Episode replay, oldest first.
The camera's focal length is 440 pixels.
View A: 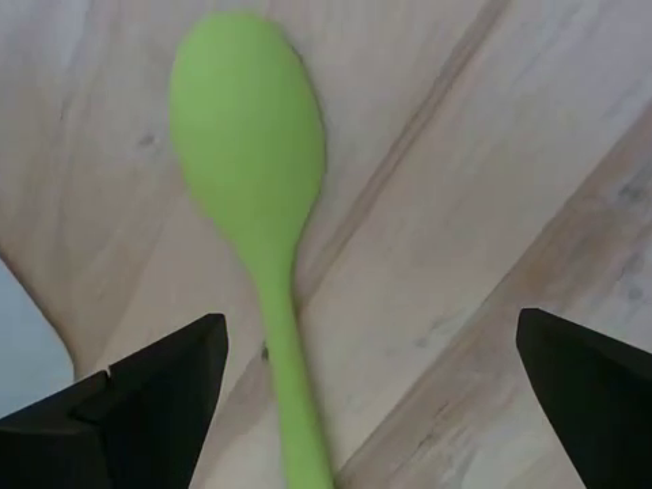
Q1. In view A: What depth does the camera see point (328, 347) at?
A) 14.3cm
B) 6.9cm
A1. A

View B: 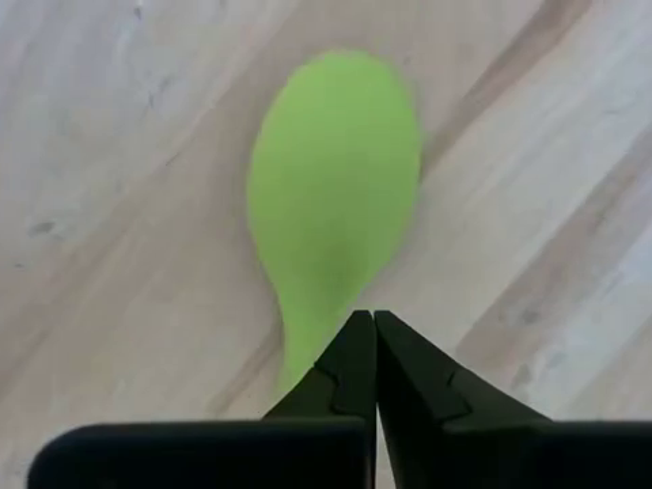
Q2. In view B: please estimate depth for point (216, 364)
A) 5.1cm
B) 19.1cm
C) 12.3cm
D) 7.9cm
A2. C

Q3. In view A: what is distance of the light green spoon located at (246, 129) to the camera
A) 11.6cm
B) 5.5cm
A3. A

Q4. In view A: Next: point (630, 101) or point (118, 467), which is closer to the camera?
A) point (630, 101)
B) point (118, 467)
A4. B

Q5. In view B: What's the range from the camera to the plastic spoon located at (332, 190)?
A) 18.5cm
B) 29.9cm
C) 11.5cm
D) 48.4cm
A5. C

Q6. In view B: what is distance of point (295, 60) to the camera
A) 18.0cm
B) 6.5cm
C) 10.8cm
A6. C

